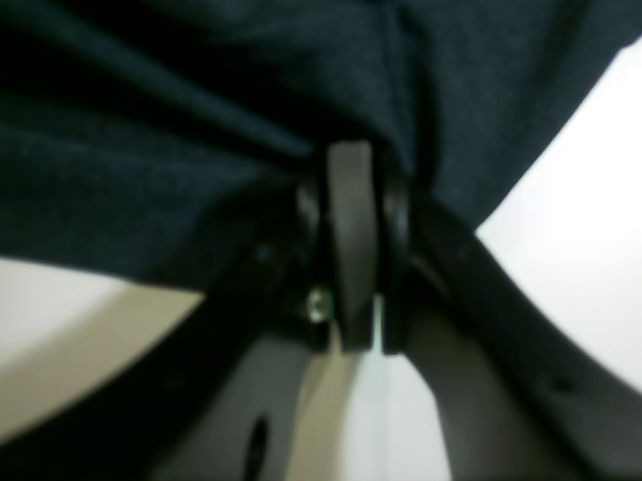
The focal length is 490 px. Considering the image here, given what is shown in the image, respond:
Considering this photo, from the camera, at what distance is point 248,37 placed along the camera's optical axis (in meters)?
0.100

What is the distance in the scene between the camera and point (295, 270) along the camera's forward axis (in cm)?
8.1

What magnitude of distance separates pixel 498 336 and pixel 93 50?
95 mm

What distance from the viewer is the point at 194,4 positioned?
9.9cm

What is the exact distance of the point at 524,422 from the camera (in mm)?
52

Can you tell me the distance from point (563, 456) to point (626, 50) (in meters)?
0.103

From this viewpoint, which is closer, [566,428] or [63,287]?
[566,428]

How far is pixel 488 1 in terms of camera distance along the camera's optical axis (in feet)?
0.342

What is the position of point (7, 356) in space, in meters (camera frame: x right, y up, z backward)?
(-0.067, -0.025, -0.113)

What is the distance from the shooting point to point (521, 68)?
105 millimetres

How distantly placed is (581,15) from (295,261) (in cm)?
8.6

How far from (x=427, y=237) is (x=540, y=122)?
4.8cm

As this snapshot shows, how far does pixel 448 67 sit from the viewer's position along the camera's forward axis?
10.3 cm

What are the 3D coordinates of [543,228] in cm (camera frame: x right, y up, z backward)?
(5.4, 0.3, -11.3)

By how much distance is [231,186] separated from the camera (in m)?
0.107

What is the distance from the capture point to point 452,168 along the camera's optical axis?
0.344 ft

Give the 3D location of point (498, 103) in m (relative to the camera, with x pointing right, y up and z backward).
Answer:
(0.040, 0.031, -0.105)

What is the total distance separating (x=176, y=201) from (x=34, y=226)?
0.096 ft

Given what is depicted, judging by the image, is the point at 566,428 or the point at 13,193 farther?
the point at 13,193

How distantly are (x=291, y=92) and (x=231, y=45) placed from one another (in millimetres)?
15
